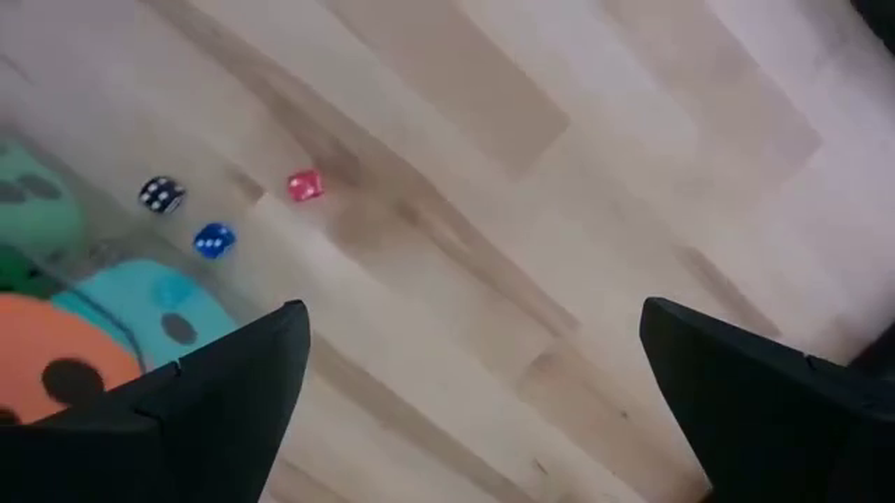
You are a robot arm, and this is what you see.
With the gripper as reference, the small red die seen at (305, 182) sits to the left.
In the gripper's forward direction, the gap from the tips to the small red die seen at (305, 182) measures 13.4 centimetres.
